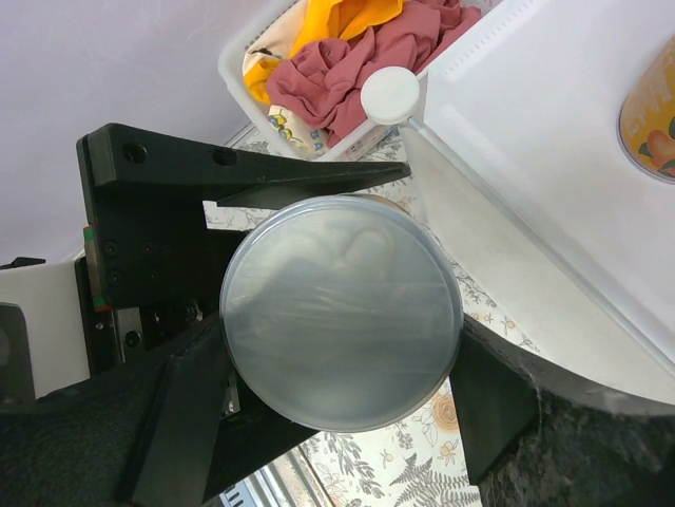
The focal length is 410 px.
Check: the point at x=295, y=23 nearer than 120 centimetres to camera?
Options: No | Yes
Yes
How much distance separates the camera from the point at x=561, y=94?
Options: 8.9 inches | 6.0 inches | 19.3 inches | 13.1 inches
8.9 inches
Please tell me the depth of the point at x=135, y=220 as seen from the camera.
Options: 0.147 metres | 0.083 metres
0.147 metres
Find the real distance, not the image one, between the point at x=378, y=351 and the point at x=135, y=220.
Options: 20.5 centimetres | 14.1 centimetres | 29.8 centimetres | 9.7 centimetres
9.7 centimetres
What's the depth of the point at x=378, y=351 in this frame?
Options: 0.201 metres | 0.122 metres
0.122 metres
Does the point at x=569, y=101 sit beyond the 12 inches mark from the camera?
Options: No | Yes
No
